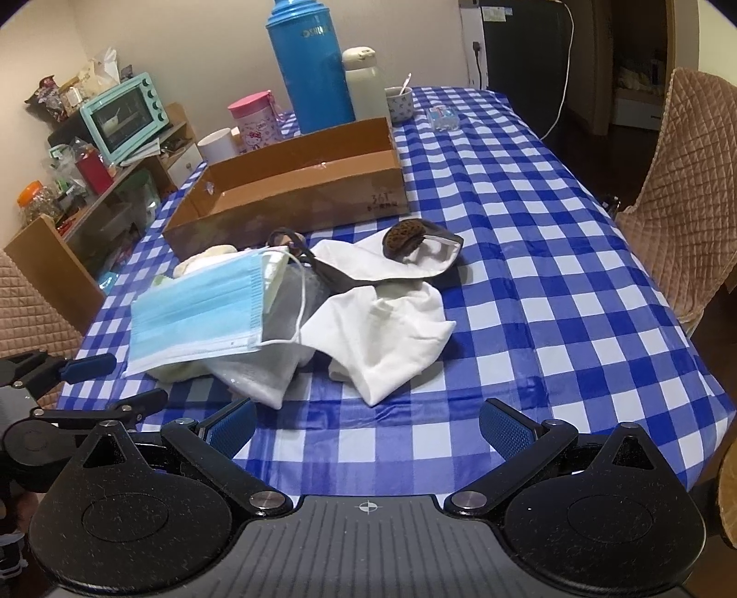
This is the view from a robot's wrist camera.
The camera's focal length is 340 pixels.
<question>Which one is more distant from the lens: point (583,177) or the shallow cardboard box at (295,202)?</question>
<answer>Point (583,177) is more distant.</answer>
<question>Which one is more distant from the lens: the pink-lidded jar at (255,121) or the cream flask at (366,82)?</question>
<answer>The pink-lidded jar is more distant.</answer>
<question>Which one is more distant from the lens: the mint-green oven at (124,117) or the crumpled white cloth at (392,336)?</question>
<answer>The mint-green oven is more distant.</answer>
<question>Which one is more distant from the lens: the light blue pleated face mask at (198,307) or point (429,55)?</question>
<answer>Point (429,55) is more distant.</answer>
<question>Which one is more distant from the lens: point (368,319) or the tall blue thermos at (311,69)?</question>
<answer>The tall blue thermos at (311,69) is more distant.</answer>
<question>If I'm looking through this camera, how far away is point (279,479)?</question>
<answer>The depth is 24.0 cm.</answer>
